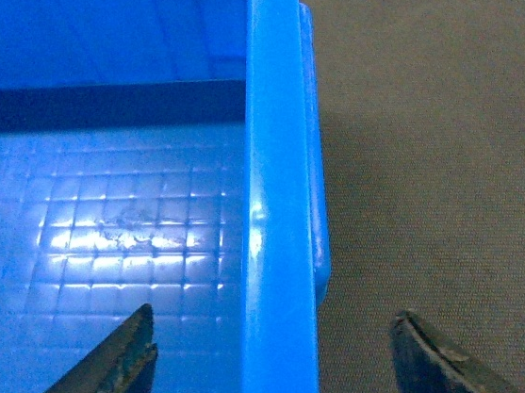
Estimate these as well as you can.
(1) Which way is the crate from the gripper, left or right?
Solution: left
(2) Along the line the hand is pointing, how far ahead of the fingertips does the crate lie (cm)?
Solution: about 20.6 cm
